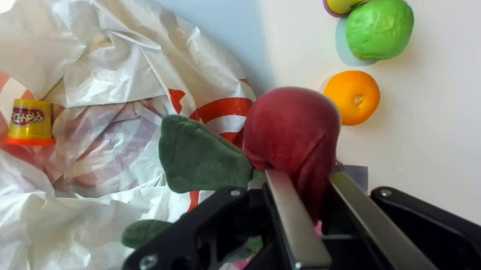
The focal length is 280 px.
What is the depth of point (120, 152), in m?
0.395
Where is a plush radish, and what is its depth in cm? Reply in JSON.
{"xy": [293, 128], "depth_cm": 12.7}
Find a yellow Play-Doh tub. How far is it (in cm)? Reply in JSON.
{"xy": [29, 121], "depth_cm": 34.0}
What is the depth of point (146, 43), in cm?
29.7
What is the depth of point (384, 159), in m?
0.446
